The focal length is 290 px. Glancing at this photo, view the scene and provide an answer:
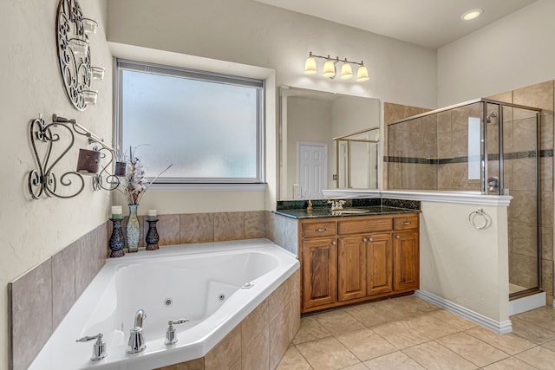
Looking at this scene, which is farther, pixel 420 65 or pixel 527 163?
pixel 420 65

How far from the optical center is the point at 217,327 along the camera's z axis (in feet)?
3.72

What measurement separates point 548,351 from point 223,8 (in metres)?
3.49

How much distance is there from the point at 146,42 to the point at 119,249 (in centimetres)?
163

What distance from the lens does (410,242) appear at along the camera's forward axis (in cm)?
275

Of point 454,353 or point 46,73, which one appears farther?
point 454,353

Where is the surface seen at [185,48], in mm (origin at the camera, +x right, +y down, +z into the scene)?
(-761, -1121, 2363)

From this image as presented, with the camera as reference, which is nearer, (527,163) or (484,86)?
(527,163)

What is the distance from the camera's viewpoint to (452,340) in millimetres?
1995

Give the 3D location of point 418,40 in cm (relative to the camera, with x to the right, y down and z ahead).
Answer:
(167, -171, 339)

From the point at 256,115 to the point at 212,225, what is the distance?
119cm

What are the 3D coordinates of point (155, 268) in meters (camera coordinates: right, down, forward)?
(-0.88, 0.60, 2.08)

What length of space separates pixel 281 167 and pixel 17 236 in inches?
82.2

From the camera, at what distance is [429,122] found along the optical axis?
3.10m

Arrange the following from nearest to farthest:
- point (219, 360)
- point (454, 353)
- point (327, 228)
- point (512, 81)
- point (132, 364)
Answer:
point (132, 364) < point (219, 360) < point (454, 353) < point (327, 228) < point (512, 81)

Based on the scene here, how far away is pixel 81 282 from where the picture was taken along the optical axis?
1498mm

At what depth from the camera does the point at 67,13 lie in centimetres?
132

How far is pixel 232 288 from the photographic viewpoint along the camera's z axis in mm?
2203

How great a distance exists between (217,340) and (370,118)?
9.27ft

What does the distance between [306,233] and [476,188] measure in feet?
5.23

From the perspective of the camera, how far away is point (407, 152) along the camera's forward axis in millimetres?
3295

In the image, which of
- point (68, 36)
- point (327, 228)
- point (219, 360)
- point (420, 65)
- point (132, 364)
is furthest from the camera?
point (420, 65)

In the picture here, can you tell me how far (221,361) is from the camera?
113 centimetres
